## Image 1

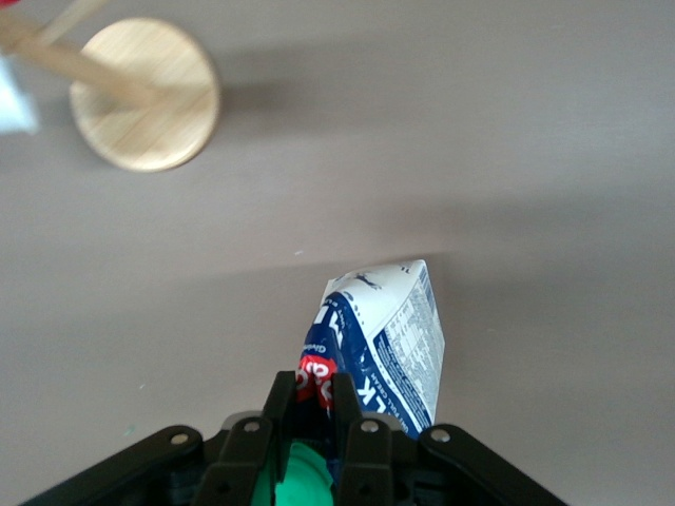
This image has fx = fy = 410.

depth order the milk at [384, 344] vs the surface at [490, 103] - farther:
The surface at [490, 103]
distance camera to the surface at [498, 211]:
0.37 m
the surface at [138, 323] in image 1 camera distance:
0.39 m
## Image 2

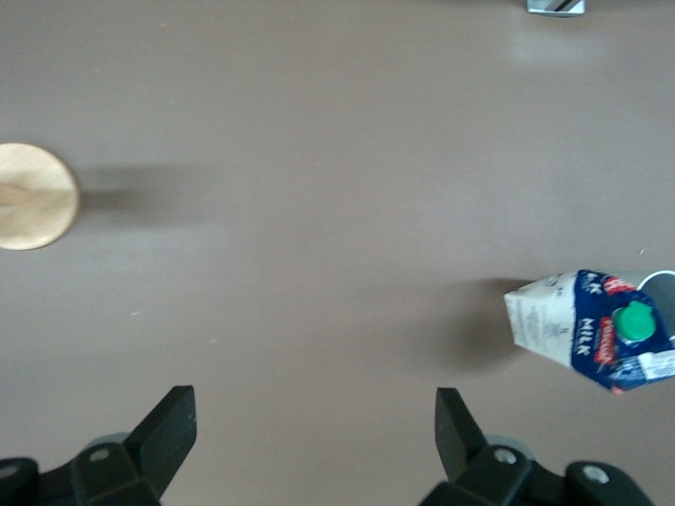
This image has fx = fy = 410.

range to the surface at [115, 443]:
0.11 m
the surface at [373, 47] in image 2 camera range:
0.53 m
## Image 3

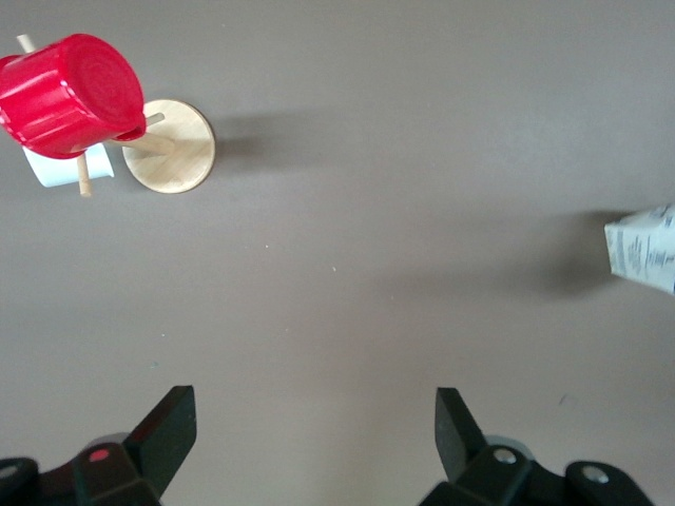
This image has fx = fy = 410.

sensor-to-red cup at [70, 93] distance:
0.26 m
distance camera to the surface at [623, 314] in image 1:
0.38 m
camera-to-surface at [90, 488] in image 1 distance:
0.09 m
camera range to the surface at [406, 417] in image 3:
0.63 m
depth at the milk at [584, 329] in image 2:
0.42 m
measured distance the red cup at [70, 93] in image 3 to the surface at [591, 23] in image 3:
0.61 m
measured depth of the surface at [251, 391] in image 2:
0.52 m
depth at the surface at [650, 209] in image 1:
0.37 m
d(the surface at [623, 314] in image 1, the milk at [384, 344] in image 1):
0.31 m
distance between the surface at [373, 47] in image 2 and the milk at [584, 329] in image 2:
0.42 m
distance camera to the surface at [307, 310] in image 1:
0.39 m
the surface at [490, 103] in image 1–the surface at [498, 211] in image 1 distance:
0.09 m
